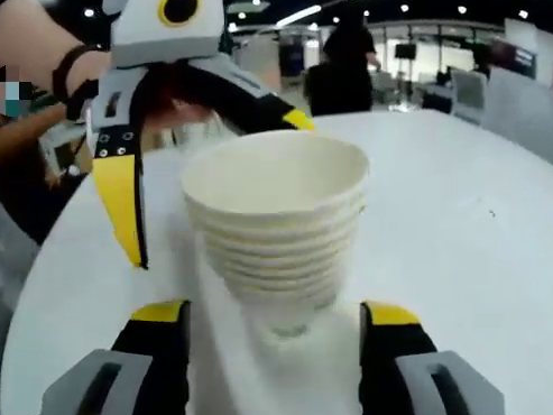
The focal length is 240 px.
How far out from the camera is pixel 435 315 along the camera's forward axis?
0.133 metres

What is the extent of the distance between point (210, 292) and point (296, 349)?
0.265 ft

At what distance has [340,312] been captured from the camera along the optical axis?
15.2 cm

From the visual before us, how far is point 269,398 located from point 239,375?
0.079 ft

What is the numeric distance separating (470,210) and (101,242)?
1.503ft

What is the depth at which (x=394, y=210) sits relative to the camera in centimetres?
24.5

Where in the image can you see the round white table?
(485, 274)

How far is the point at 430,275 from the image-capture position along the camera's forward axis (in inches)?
6.49

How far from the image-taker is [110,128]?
0.322ft

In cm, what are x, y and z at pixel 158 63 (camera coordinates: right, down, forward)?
(-7.8, -9.6, 12.3)

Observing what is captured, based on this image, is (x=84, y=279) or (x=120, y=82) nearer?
(x=120, y=82)

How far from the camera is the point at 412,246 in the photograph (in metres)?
0.196

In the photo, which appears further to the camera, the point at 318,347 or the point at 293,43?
the point at 293,43

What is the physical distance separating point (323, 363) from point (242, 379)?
0.050 meters

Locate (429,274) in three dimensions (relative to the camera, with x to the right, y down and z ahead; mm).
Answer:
(129, 58, 166)

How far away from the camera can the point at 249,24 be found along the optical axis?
4486 millimetres

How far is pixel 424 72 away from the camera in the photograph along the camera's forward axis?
12.020 feet

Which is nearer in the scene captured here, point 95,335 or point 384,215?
point 95,335
